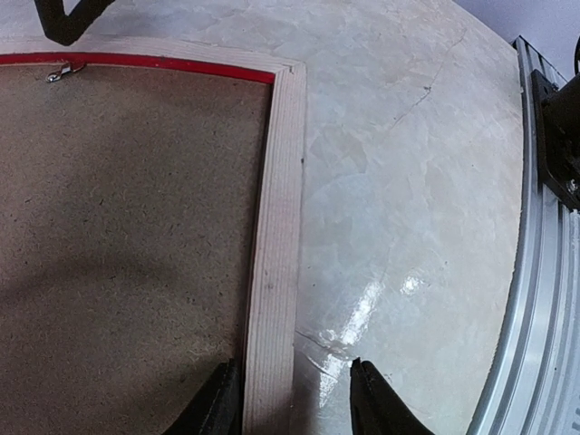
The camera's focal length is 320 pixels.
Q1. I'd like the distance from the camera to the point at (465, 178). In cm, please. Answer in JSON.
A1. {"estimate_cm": 17.1}

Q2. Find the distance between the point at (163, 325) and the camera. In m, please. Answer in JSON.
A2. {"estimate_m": 0.099}

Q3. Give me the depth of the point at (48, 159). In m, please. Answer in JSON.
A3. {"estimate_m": 0.107}

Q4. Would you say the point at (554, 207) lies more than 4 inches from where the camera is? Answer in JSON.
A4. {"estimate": true}

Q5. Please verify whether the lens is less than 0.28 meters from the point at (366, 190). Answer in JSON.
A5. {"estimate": true}

